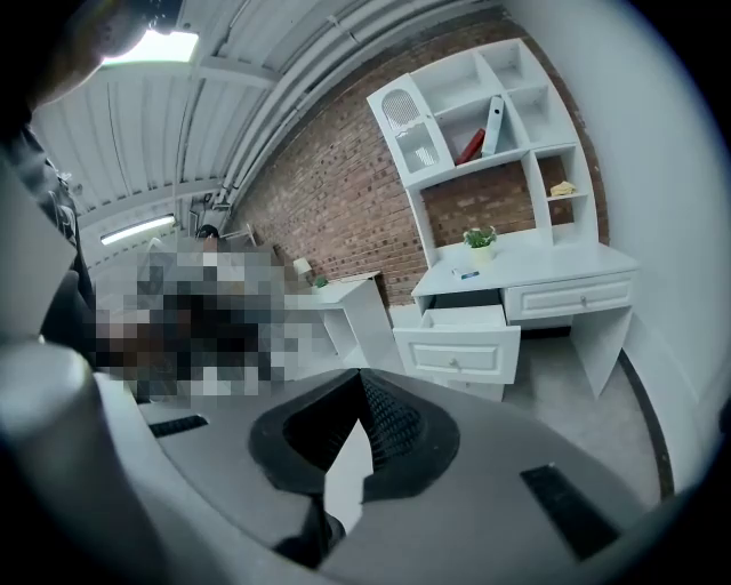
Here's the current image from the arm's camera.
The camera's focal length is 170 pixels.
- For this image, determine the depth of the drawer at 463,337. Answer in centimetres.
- That's 44.7 centimetres.
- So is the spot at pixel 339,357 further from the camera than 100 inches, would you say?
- no
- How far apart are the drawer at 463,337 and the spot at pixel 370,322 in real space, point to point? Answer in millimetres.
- Somewhere around 1012 millimetres.
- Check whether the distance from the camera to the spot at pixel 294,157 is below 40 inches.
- no
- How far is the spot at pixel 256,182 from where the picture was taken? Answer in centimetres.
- The spot at pixel 256,182 sits about 214.0 centimetres away.
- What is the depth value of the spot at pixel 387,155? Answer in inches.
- I'd say 45.2 inches.
